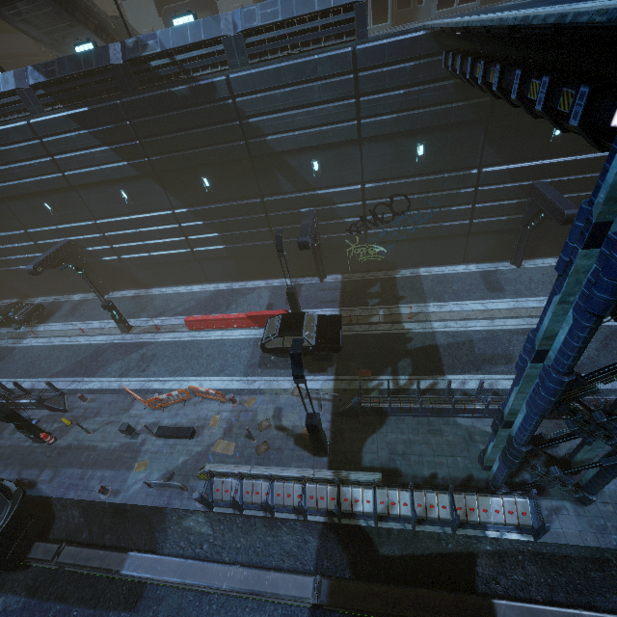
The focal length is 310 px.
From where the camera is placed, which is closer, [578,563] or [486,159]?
[578,563]

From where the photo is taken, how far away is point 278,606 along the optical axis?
10047mm

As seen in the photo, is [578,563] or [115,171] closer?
[578,563]

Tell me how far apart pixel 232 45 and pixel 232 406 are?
55.1 ft

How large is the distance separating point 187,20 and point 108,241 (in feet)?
47.0

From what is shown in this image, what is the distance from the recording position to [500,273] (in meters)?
18.6

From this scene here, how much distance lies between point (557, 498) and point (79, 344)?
85.6 ft

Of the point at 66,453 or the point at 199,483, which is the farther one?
the point at 66,453

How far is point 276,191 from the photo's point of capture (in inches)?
718

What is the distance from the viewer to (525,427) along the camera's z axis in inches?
296

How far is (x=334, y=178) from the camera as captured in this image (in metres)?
17.4

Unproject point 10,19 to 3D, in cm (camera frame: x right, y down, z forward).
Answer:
(-1851, -1791, 1914)

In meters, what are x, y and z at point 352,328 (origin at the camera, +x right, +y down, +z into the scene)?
(2.47, 1.11, 17.36)

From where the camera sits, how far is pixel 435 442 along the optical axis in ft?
39.3

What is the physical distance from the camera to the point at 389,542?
406 inches

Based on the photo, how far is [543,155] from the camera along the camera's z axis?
15391mm

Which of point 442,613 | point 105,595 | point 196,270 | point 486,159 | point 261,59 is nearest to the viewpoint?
point 442,613

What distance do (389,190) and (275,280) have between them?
32.1 feet

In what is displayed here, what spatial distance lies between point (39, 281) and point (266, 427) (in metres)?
25.1

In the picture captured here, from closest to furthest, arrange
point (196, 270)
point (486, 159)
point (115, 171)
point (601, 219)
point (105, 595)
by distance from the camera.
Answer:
point (601, 219)
point (105, 595)
point (486, 159)
point (115, 171)
point (196, 270)

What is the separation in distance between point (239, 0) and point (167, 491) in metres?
37.3

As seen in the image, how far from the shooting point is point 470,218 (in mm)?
18094

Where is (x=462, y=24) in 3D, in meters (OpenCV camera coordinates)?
(4.21, -7.77, 8.45)
